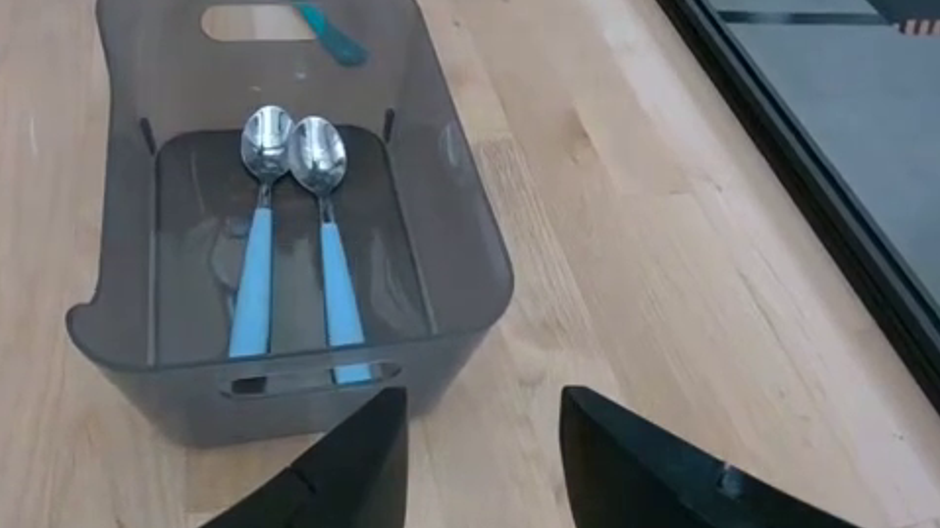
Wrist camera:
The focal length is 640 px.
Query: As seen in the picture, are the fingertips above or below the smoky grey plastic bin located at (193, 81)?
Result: below
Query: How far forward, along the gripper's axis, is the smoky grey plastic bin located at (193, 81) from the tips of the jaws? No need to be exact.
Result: 24cm
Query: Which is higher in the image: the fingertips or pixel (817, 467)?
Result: the fingertips
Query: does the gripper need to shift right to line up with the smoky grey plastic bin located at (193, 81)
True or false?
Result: false
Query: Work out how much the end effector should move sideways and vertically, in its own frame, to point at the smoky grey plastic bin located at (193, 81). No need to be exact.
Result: left 12cm / up 5cm
